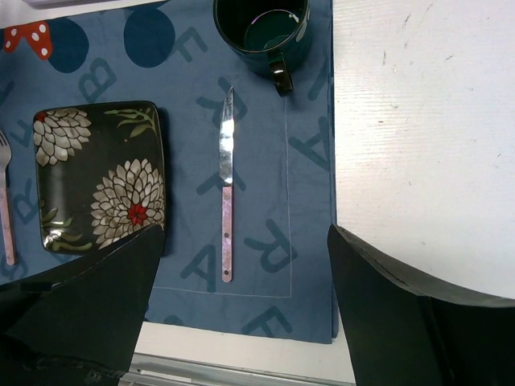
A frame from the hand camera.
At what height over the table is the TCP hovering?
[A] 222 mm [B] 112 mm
A

